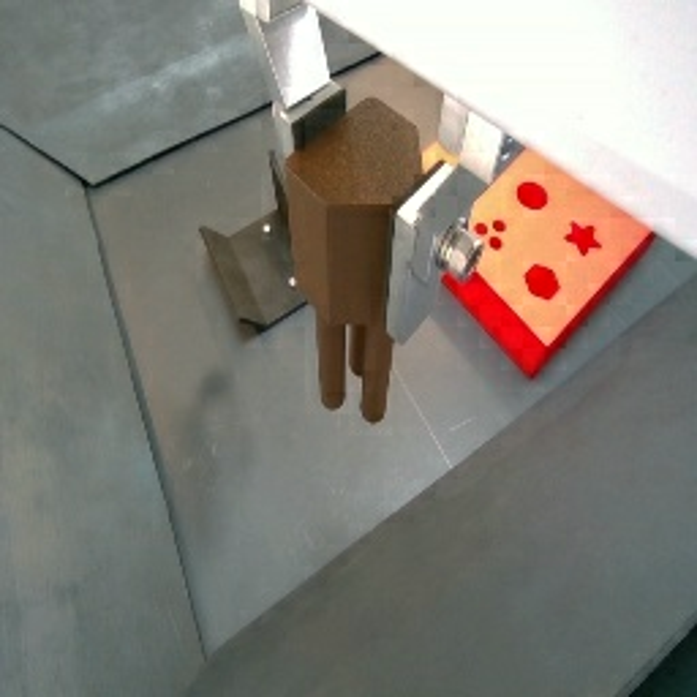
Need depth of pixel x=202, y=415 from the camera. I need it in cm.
44.4 cm.
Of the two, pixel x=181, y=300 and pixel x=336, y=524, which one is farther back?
Pixel x=181, y=300.
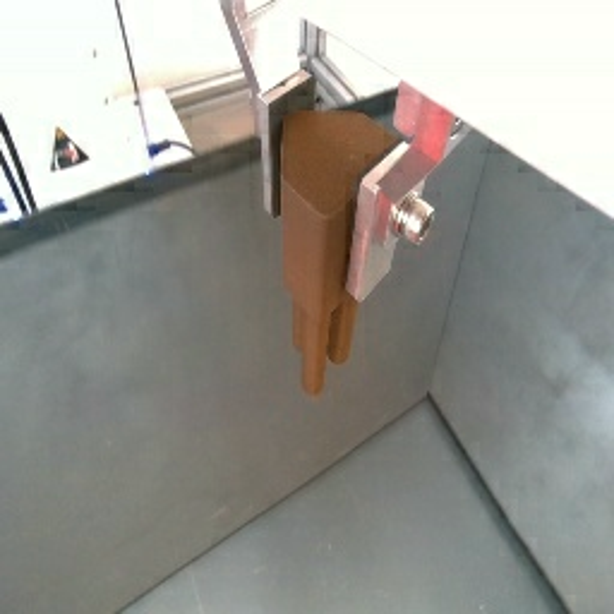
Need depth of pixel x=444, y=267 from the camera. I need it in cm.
36.9 cm.
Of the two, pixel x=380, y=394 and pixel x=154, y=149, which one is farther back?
Pixel x=154, y=149.
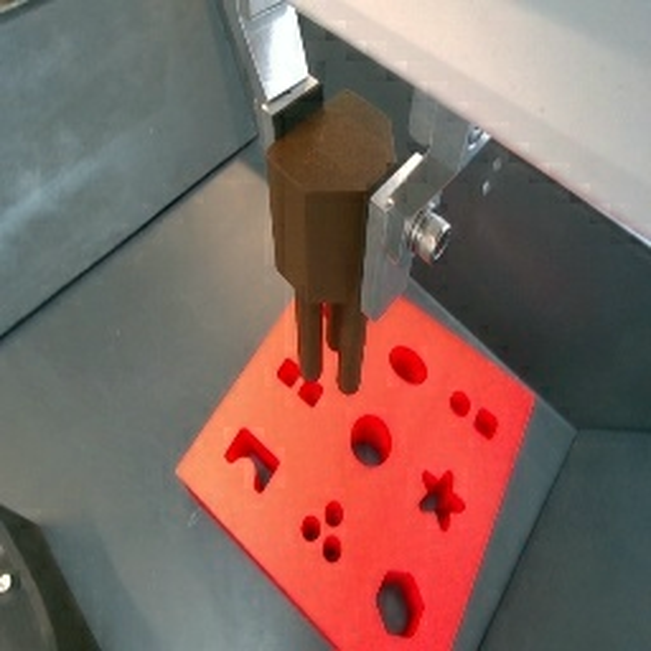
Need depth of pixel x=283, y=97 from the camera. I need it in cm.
13.1 cm.
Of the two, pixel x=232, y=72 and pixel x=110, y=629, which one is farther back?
Pixel x=232, y=72.
